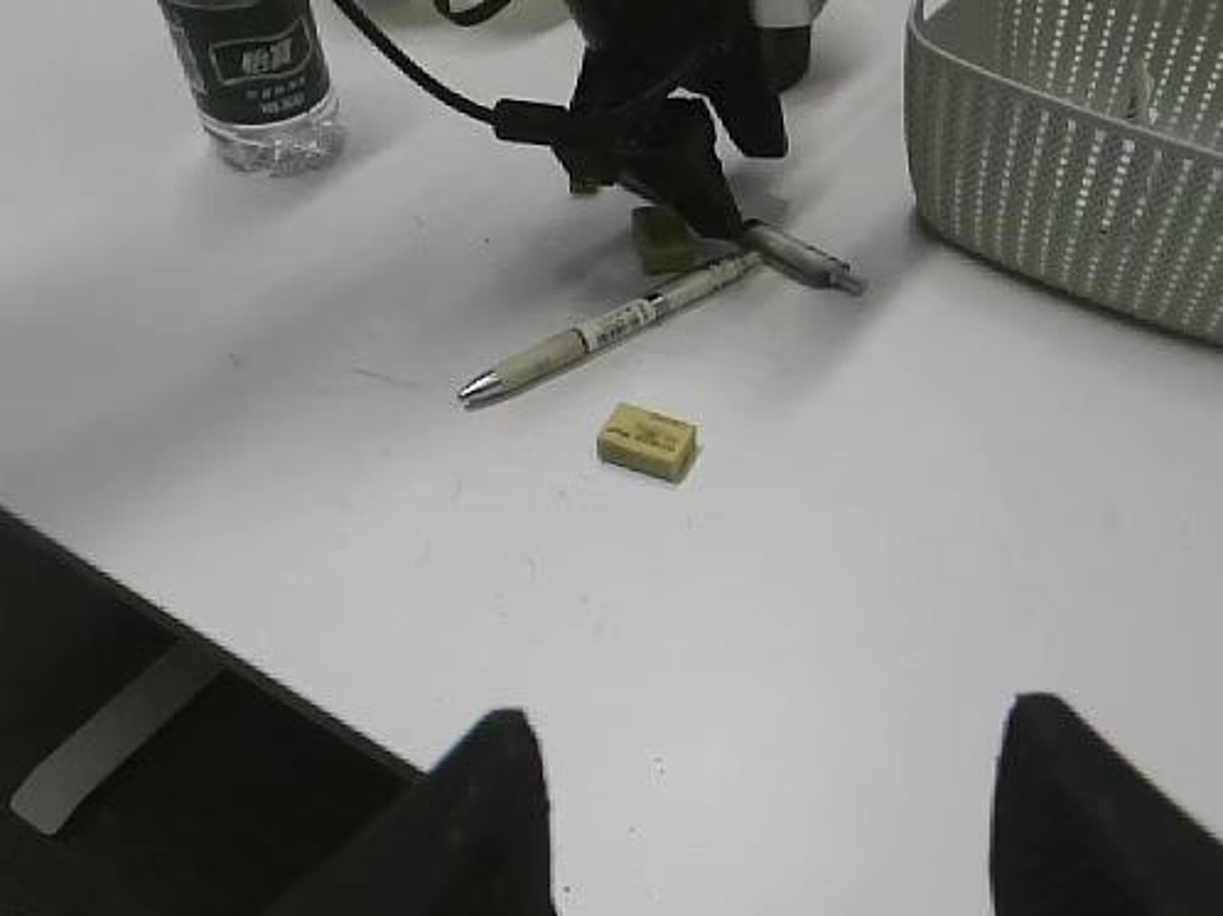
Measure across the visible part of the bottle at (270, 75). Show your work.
Real span ≈ 5.4 cm
Endpoints: (195, 97), (323, 60)
Apparent span = √((323 − 195)² + (97 − 60)²) = 133 px
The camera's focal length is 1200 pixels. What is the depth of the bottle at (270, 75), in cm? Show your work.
Depth = focal length × real span / apparent span = 1200 × 5.4 / 133 = 48.7 cm
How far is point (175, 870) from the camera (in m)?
1.040
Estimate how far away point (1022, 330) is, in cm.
50.2
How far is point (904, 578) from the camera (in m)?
0.418
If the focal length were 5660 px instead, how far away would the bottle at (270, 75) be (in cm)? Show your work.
Depth = focal length × real span / apparent span = 5660 × 5.4 / 133 = 229.8 cm
